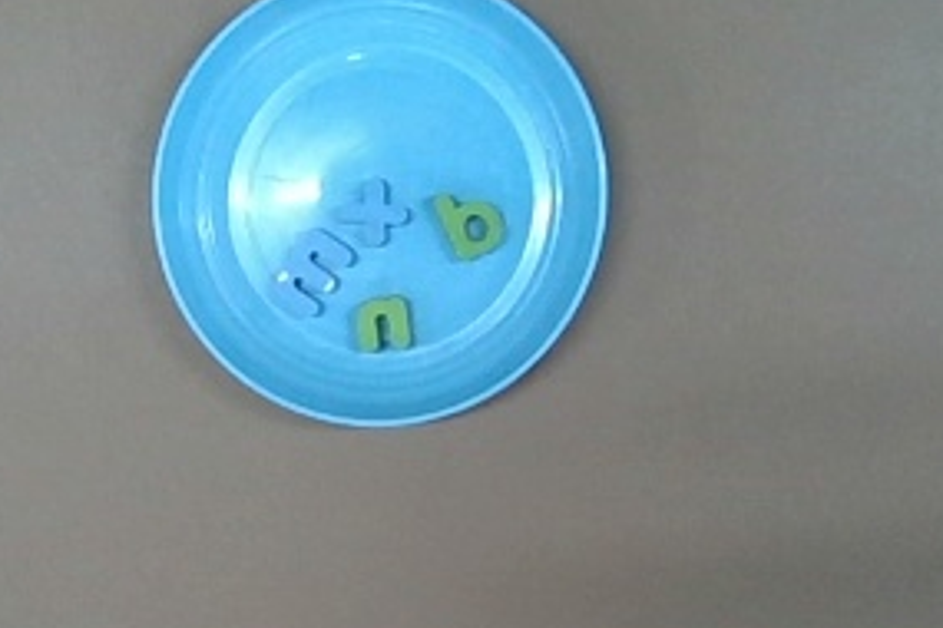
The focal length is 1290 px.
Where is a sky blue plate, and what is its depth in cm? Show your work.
Position in the image: (233, 302)
Endpoints: (217, 359), (545, 32)
Size in pixels = √((545 - 217)² + (359 - 32)²) = 463 px
Real size ≈ 20.0 cm
Depth = focal length × real size / size in pixels = 1290 × 20.0 / 463 = 55.7 cm
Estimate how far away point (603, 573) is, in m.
0.606
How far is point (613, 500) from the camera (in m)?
0.600
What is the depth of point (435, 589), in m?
0.614
